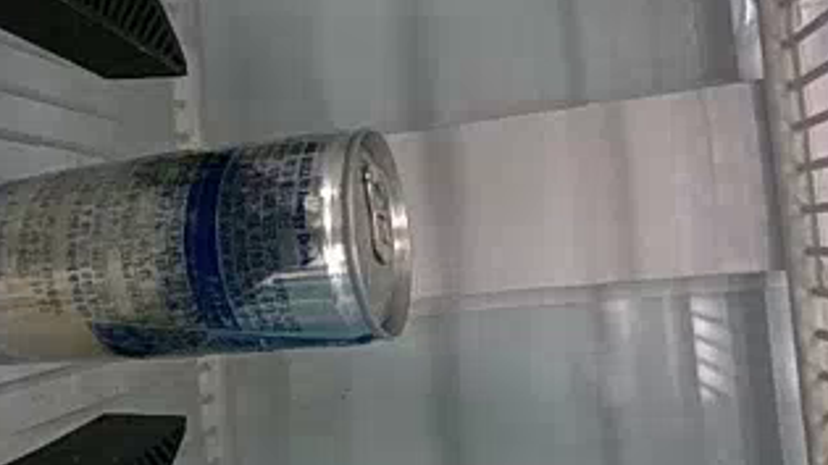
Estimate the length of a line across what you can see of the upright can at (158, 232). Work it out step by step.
True span ≈ 4.9 cm
Endpoints: (151, 155), (170, 356)
Apparent span = √((170 - 151)² + (356 - 155)²) = 202 px
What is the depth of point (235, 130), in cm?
31.9
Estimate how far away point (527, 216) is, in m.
0.271
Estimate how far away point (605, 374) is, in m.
0.283
